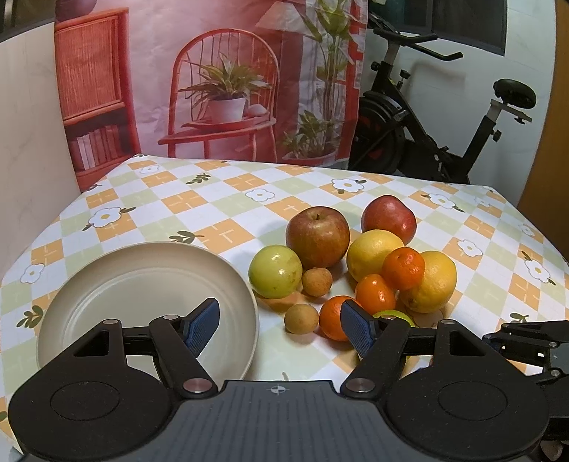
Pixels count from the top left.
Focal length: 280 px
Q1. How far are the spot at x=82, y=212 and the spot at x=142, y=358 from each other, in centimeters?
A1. 30 cm.

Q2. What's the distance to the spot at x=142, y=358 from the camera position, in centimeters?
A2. 18 cm.

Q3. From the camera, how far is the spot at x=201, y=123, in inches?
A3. 33 in.

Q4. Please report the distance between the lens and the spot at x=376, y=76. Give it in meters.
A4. 1.20 m.

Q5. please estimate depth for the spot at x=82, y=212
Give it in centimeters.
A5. 35 cm.

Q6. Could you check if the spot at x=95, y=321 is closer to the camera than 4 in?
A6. Nope.

